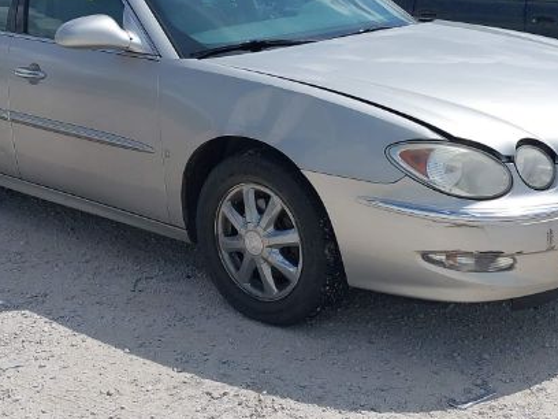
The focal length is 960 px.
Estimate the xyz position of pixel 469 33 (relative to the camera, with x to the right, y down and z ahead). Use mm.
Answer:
(972, -895, 4820)

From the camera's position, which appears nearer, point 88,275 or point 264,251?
point 264,251

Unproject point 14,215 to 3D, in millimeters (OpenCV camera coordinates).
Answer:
(-1539, 33, 5619)

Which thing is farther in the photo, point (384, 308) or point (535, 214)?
point (384, 308)

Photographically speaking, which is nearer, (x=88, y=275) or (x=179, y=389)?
(x=179, y=389)

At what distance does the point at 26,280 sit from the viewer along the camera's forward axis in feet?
15.3

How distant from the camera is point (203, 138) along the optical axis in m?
4.06

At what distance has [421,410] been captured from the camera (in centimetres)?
340

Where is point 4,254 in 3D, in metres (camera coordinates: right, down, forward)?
(-1.41, 0.23, 5.00)

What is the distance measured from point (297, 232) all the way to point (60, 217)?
2.22m

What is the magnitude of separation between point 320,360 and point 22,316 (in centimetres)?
136

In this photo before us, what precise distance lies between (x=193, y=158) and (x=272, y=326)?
79cm

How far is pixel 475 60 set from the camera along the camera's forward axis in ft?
13.8

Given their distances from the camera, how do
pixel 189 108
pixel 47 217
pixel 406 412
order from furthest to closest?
pixel 47 217 > pixel 189 108 > pixel 406 412

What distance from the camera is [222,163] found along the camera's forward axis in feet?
13.2

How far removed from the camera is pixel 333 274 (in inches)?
151

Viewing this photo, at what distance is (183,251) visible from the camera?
4.99m

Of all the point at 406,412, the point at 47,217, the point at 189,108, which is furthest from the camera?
the point at 47,217

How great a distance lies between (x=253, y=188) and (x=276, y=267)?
34 cm

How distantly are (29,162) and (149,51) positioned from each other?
112 cm

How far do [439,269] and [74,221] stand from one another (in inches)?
104

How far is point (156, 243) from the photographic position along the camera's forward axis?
5124 mm

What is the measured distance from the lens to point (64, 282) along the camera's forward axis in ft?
15.1
